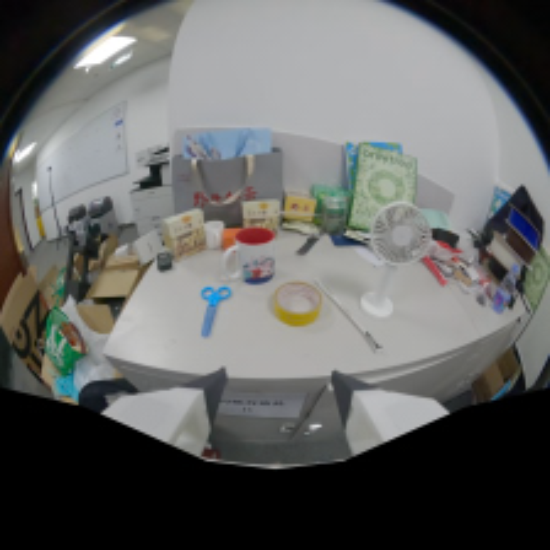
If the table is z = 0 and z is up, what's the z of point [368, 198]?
Its height is 123 mm.
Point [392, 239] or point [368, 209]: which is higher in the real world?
It's point [392, 239].
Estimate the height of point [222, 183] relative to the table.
It's 161 mm up.
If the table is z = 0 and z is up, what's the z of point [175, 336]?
It's 0 mm up.
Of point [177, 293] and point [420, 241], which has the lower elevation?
Point [177, 293] is lower.
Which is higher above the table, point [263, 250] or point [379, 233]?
Point [379, 233] is higher.
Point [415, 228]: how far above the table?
It's 179 mm up.
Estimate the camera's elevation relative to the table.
It's 287 mm up.
